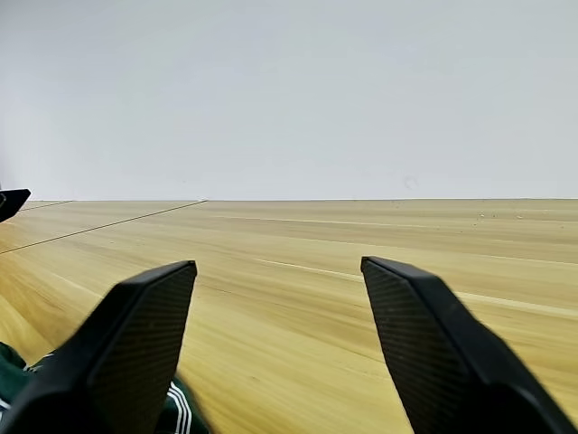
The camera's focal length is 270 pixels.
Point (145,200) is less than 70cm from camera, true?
No
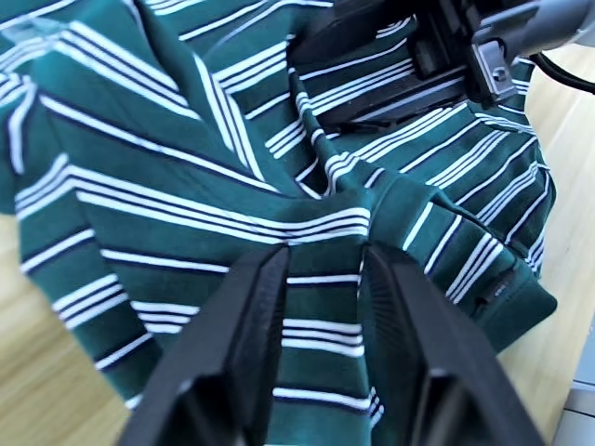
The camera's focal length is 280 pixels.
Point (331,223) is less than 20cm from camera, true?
Yes
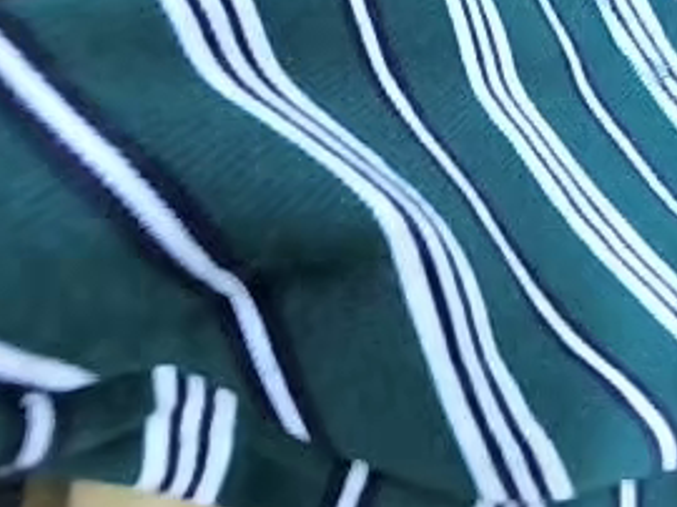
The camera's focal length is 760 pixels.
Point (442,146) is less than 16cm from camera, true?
Yes
